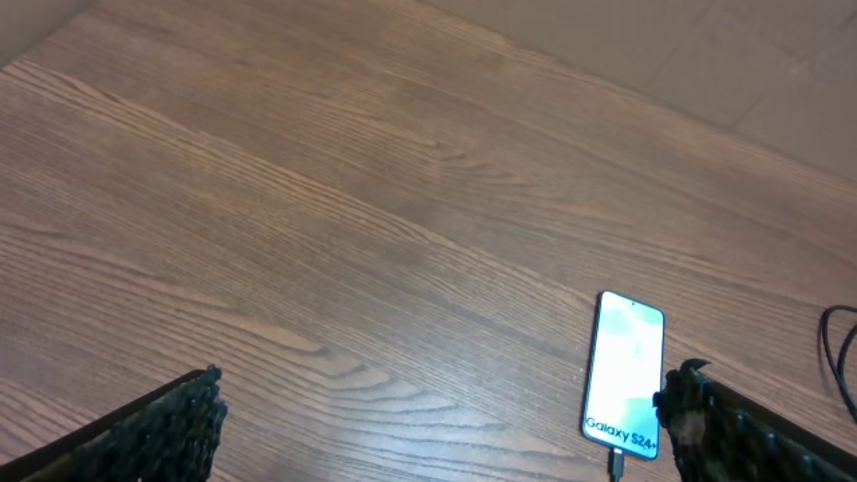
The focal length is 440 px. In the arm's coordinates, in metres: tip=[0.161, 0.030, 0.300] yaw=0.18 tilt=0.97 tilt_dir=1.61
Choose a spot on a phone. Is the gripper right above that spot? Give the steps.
Phone: pixel (626, 363)
Where the gripper would land: (348, 454)
Gap right in the picture ~ 0.271 m
Gap up in the picture ~ 0.089 m
Picture right, in the arm's axes = (cos(yaw), sin(yaw)) = (cos(0.18), sin(0.18)) = (0.984, 0.179)
Picture up, in the arm's axes = (-sin(yaw), cos(yaw)) = (-0.179, 0.984)
Move = gap right * picture right + gap up * picture up = 0.271 * (0.984, 0.179) + 0.089 * (-0.179, 0.984) = (0.251, 0.136) m
Goal = tip + move = (0.161, 0.030) + (0.251, 0.136) = (0.412, 0.166) m
Length of the move = sqrt(0.251**2 + 0.136**2) = 0.285 m
Lined up (within 0.02 m)? 0.285 >= 0.02, so no
